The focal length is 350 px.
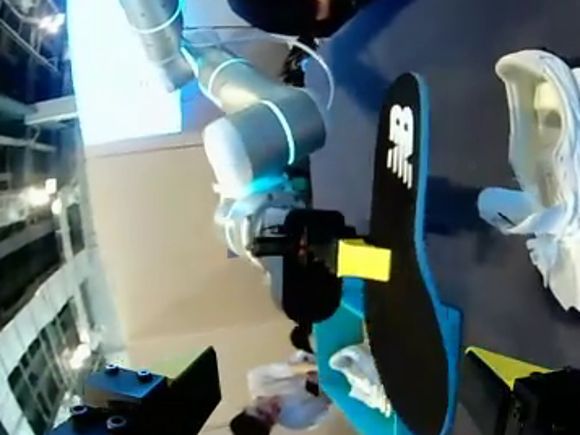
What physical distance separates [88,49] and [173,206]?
1.25 m

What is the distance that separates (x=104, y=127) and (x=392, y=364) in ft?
6.89

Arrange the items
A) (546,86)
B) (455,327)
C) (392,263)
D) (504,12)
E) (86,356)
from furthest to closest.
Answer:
(86,356) → (455,327) → (504,12) → (546,86) → (392,263)

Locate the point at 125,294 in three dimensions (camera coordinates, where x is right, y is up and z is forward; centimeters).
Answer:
(-129.7, -58.3, 242.2)

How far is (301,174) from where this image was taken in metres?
1.90

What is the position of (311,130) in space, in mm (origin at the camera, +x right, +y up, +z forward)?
(26, 116, 447)

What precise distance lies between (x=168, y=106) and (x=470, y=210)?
1.86m

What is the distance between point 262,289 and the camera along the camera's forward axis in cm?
271.5

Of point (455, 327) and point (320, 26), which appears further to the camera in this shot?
point (320, 26)

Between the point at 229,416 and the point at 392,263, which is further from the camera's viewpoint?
the point at 229,416

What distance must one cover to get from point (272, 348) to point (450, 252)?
2.39m

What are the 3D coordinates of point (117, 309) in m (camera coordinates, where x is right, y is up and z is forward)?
(-1.392, -0.707, 2.426)

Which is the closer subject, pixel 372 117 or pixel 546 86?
pixel 546 86

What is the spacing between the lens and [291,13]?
49.50 inches

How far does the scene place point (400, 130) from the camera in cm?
21.3

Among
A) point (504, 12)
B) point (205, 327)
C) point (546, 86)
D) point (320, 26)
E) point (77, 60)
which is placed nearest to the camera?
point (546, 86)

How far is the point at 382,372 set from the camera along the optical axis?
0.24 m

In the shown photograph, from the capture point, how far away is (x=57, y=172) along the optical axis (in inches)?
202.26

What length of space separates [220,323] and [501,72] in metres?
2.74

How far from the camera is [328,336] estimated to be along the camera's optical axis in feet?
2.77

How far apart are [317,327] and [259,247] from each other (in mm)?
609

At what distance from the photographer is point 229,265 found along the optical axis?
8.508 feet

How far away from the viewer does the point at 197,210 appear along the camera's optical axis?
7.943 feet
